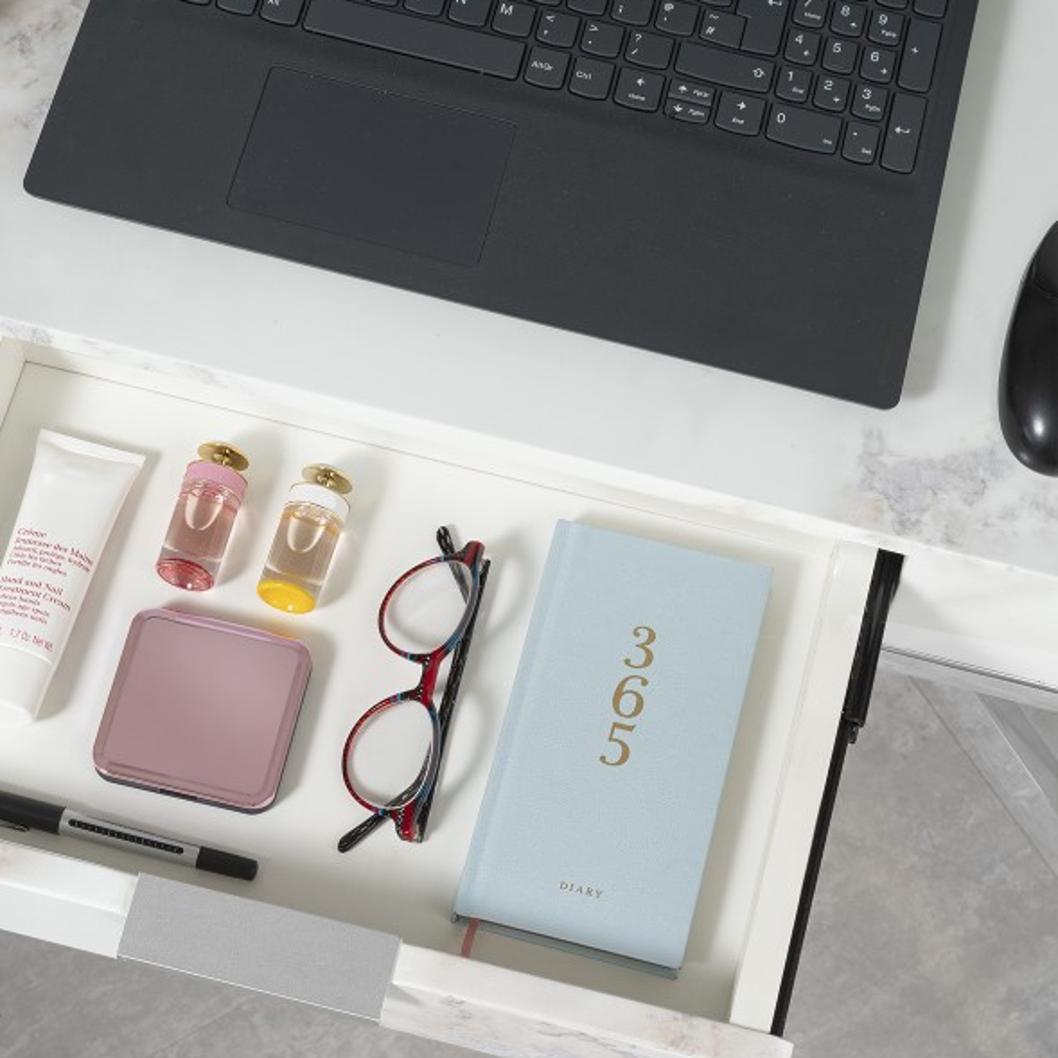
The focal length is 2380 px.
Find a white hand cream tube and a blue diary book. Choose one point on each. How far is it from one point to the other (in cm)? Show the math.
White hand cream tube: at (45, 575), depth ≈ 97.7 cm
Blue diary book: at (617, 748), depth ≈ 96.9 cm
Gap across the image ≈ 24.4 cm
Depth gap = 97.7 − 96.9 = 0.8 cm
Distance = √(gap across the image² + depth gap²) = √(24.4² + 0.8²) = 24.4 cm
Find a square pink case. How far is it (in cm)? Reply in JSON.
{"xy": [202, 710], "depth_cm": 97.5}
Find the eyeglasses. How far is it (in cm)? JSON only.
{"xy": [414, 714], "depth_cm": 98.9}
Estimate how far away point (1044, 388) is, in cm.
93.9
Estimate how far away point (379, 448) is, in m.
1.03
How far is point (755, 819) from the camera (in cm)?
97.4
